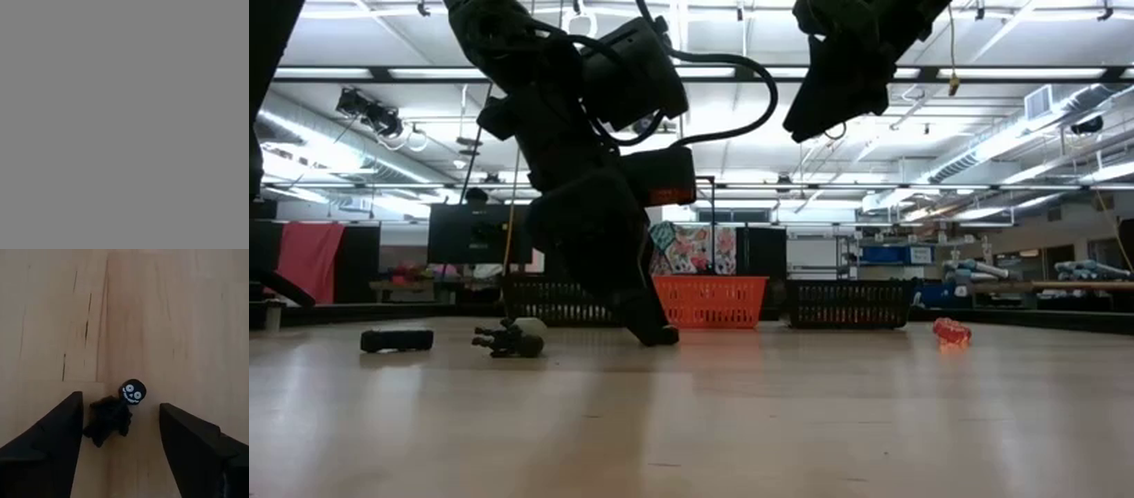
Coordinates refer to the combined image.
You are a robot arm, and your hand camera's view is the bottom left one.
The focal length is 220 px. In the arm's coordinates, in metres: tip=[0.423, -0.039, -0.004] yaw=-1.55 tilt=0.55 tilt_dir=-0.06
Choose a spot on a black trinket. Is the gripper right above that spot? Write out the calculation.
Black trinket: pixel (115, 415)
Going straight down, the gripper lands at: (127, 414)
Gap right in the picture ≈ -0.007 m
Gap up in the picture ≈ 0.000 m
Picture right, in the arm's axes = (cos(yaw), sin(yaw)) = (cos(-1.55), sin(-1.55)) = (0.021, -1.000)
Picture up, in the arm's axes = (-sin(yaw), cos(yaw)) = (1.000, 0.021)
Move = gap right × picture right + gap up × picture up = -0.007 × (0.021, -1.000) + 0.000 × (1.000, 0.021) = (0.000, 0.007) m
New position = tip + move = (0.423, -0.039) + (0.000, 0.007) = (0.423, -0.032) m
Length of the move = √(0.000² + 0.007²) = 0.007 m
Lined up (within 0.02 m)? 0.007 < 0.02, so yes
